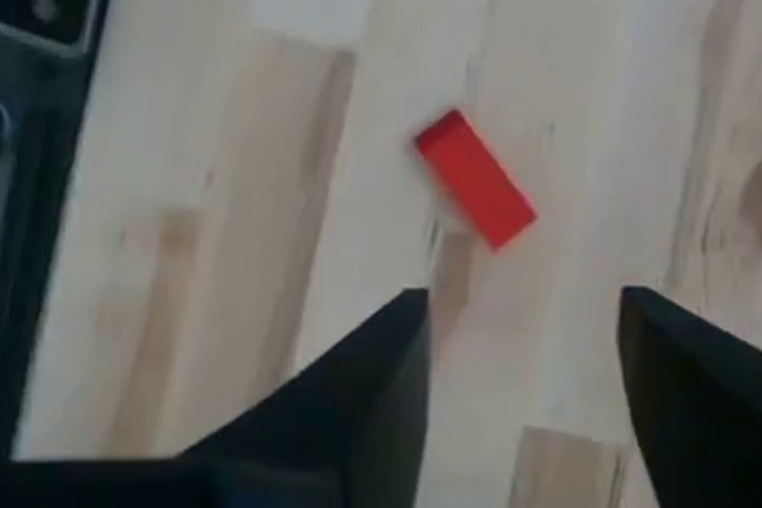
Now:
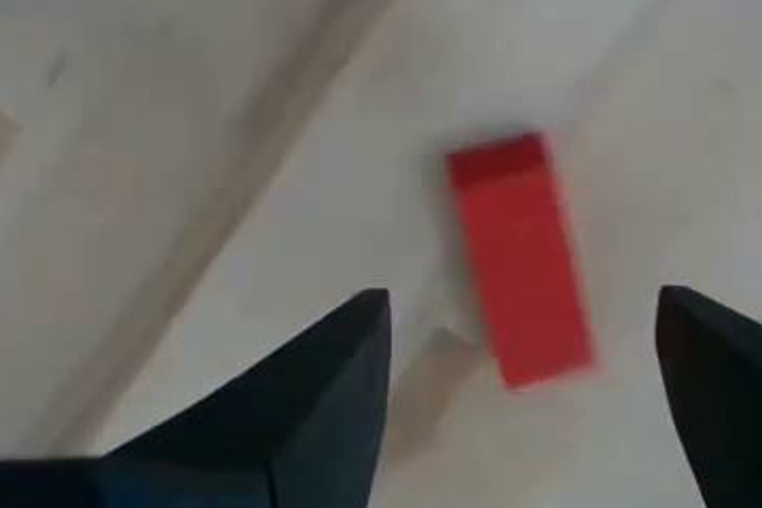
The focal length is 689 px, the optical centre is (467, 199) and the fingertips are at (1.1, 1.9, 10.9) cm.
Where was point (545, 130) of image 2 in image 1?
[458, 106]
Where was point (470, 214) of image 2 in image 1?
[436, 162]
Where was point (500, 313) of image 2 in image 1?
[474, 210]
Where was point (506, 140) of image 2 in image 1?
[441, 118]
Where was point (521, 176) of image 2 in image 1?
[454, 131]
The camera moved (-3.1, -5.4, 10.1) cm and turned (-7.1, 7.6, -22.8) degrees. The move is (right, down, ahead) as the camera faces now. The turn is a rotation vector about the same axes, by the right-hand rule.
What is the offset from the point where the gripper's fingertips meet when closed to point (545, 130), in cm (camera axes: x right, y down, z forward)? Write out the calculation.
Match in image 1: (458, 106)
Lens distortion: small
Without the rotation = (458, 106) rotated by (7.1, -7.6, 22.8) degrees = (422, 4)
Parallax in y = 4 - 130 = -126 px
Pixels from centre = 4 - 199 = -195 px
Depth = (focal length * move down - pixels from centre * move ahead) / parallax = (689 * (-5.4) - (-195) * 10.1) / (-126) = (-3720.6 - (-1969.5)) / (-126) = -1751.1 / (-126) = 13.9 cm
Right of the camera = (x - centre x) * depth / focal length = (545 - 467) * 13.9 / 689 = 1.6 cm
Down from the camera = (y - centre y) * depth / focal length = (130 - 199) * 13.9 / 689 = -1.4 cm
From the fingertips = (right, down, depth) - fingertips = (1.6, -1.4, 13.9) - (1.1, 1.9, 10.9) = (0.5, -3.3, 3.0) cm
Between the fingers? no
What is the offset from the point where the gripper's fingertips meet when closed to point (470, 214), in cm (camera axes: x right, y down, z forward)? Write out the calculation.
Match in image 1: (436, 162)
Lens distortion: small
Without the rotation = (436, 162) rotated by (7.1, -7.6, 22.8) degrees = (379, 49)
Parallax in y = 49 - 214 = -165 px
Pixels from centre = 49 - 199 = -150 px
Depth = (focal length * move down - pixels from centre * move ahead) / parallax = (689 * (-5.4) - (-150) * 10.1) / (-165) = (-3720.6 - (-1515)) / (-165) = -2205.6 / (-165) = 13.4 cm
Right of the camera = (x - centre x) * depth / focal length = (470 - 467) * 13.4 / 689 = 0.1 cm
Down from the camera = (y - centre y) * depth / focal length = (214 - 199) * 13.4 / 689 = 0.3 cm
From the fingertips = (right, down, depth) - fingertips = (0.1, 0.3, 13.4) - (1.1, 1.9, 10.9) = (-1.0, -1.6, 2.5) cm
Between the fingers? no
